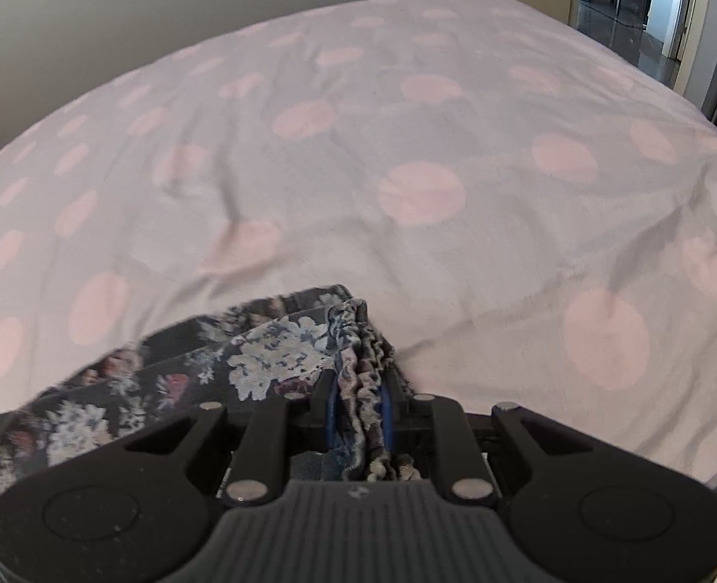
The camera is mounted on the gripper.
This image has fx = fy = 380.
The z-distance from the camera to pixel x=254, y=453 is 0.067 meters.
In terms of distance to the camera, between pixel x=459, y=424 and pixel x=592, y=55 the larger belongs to pixel x=592, y=55.
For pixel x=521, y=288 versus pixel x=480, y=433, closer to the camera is pixel x=480, y=433.
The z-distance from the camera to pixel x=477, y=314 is 0.241 meters.
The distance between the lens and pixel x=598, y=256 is 0.251 meters.
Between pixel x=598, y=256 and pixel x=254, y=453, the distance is 0.282 meters.
